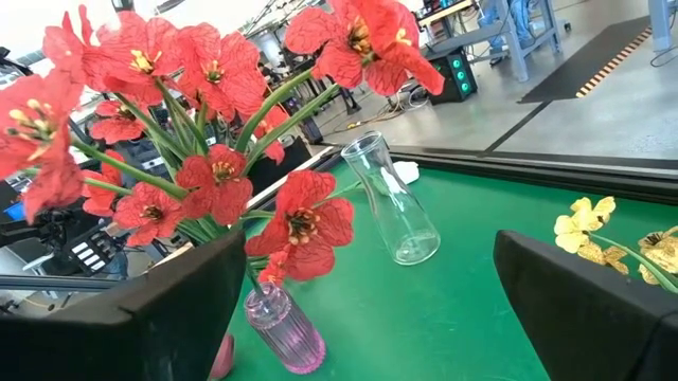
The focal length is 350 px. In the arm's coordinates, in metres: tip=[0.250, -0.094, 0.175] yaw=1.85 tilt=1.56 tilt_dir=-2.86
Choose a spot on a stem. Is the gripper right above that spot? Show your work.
Stem: at (662, 275)
Going straight down, the gripper lands: below the picture
Gap right in the picture ≈ 0.134 m
Gap up in the picture ≈ 0.080 m
Picture right, in the arm's axes = (cos(yaw), sin(yaw)) = (cos(1.85), sin(1.85)) = (-0.276, 0.961)
Picture up, in the arm's axes = (-sin(yaw), cos(yaw)) = (-0.961, -0.276)
Move = gap right × picture right + gap up × picture up = 0.134 × (-0.276, 0.961) + 0.080 × (-0.961, -0.276) = (-0.114, 0.107) m
Goal = tip + move = (0.250, -0.094) + (-0.114, 0.107) = (0.136, 0.013) m
Distance to move = √((-0.114)² + 0.107²) = 0.156 m
Lined up (within 0.02 m)? 0.156 ≥ 0.02, so no
